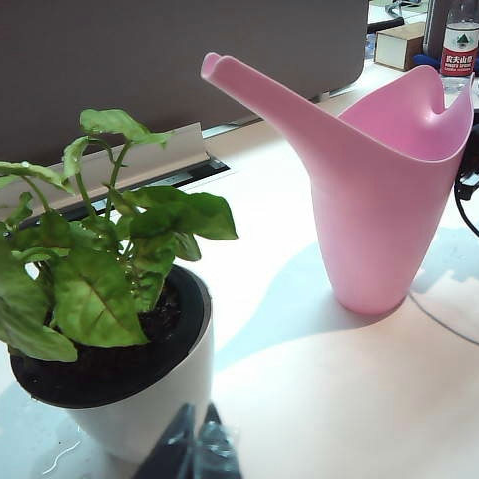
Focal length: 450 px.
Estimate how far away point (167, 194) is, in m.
0.273
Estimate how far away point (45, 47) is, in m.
0.638
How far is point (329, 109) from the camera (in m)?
0.947
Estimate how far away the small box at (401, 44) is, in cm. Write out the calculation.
True size: about 11.6 cm
Endpoints: (376, 42), (421, 47)
Size in pixels = sqrt((421 - 376)^2 + (47 - 42)^2) = 45 px
Depth = focal length * true size / size in pixels = 450 * 11.6 / 45 = 116.0 cm
